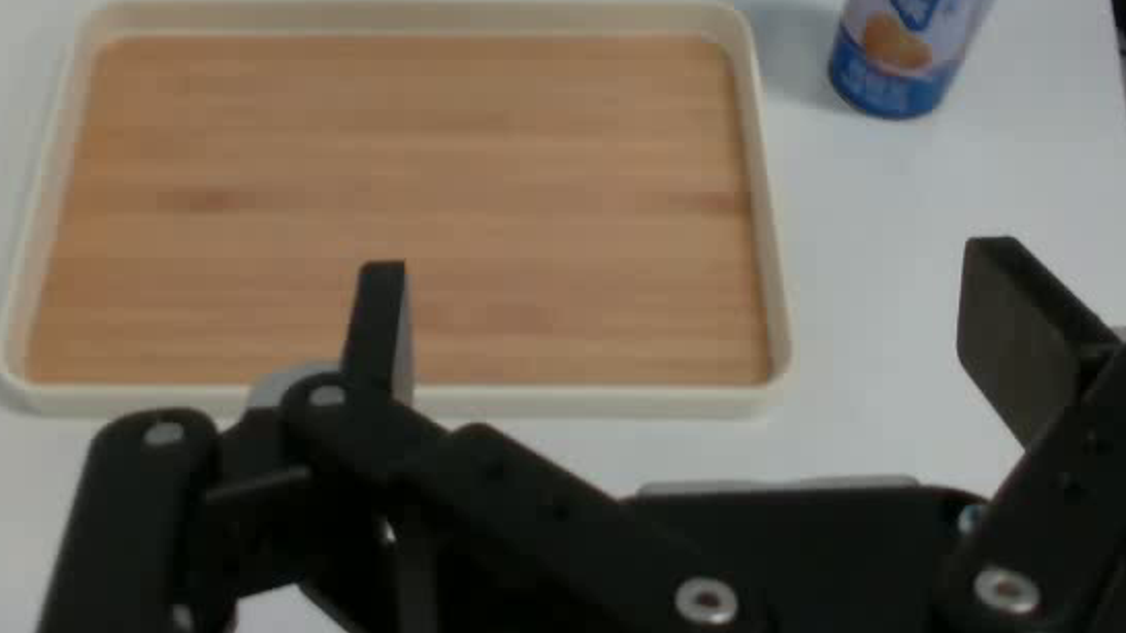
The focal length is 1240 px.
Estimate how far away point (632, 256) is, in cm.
50.1
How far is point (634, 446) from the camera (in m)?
0.46
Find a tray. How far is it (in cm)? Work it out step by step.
Position in the image: (555, 157)
Edge pixels: (29, 208), (772, 208)
Apparent span = 772 - 29 = 743 px
True span ≈ 29.9 cm
Depth = focal length · true span / apparent span = 1240 · 29.9 / 743 = 49.9 cm
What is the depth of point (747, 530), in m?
0.11
